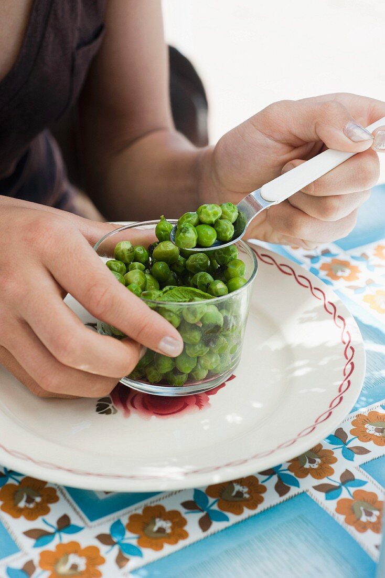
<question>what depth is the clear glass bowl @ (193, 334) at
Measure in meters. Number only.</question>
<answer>0.410</answer>
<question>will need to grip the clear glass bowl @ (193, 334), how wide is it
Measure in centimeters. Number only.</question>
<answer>7.9</answer>
